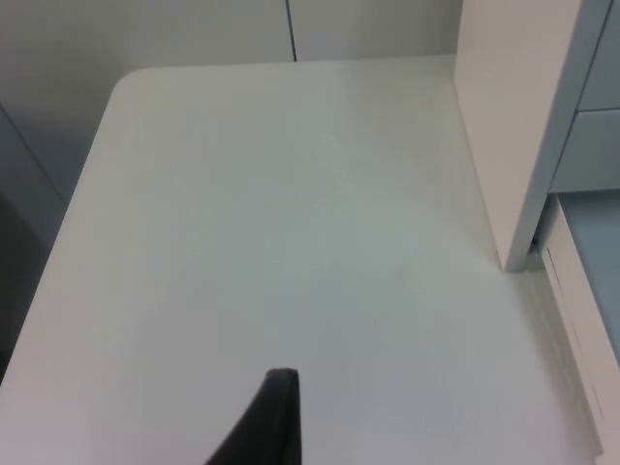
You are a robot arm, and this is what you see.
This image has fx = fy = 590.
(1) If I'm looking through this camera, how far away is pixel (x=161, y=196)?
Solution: Approx. 59 centimeters
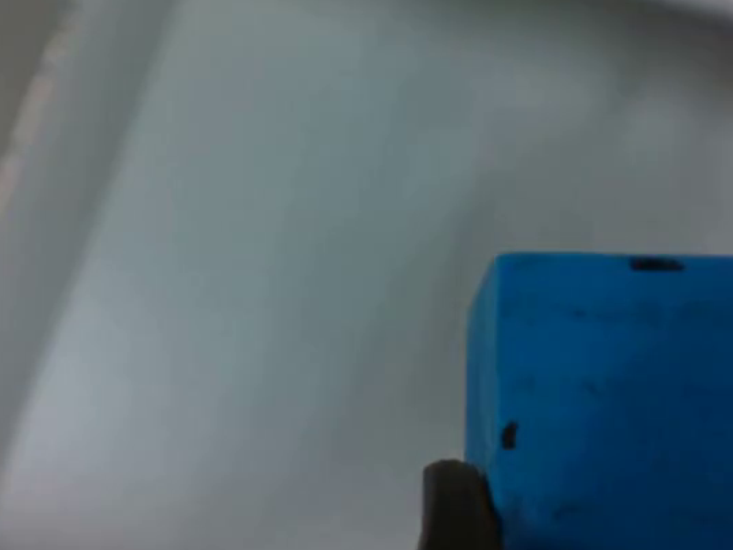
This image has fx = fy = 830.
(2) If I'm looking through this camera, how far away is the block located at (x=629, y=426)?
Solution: Approx. 11 centimeters
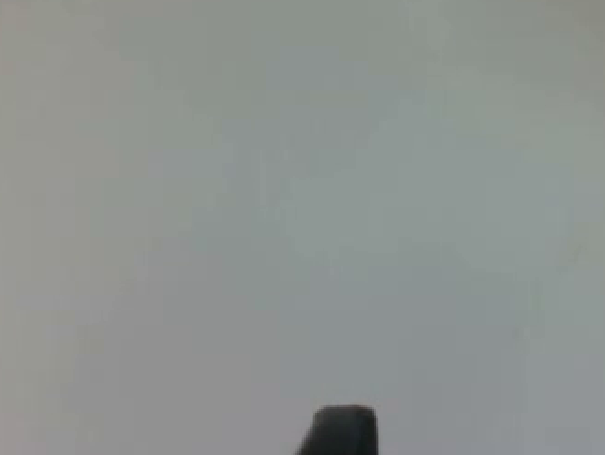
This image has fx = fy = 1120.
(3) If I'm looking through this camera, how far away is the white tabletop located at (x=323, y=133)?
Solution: Approx. 56 centimeters
